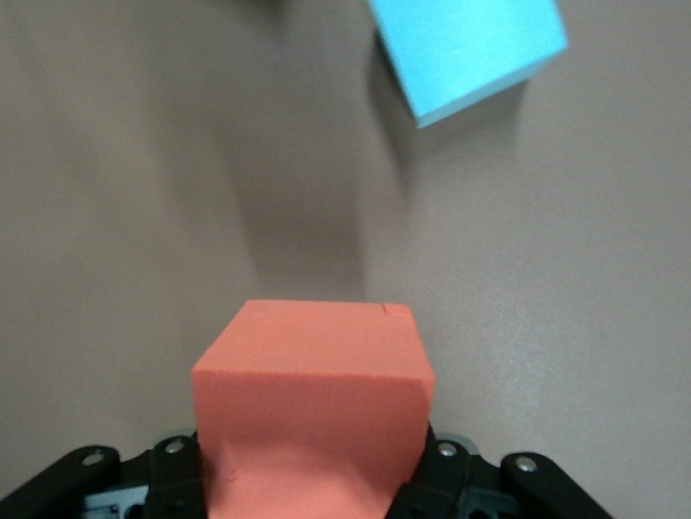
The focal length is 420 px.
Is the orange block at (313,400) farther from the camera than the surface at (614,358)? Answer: no
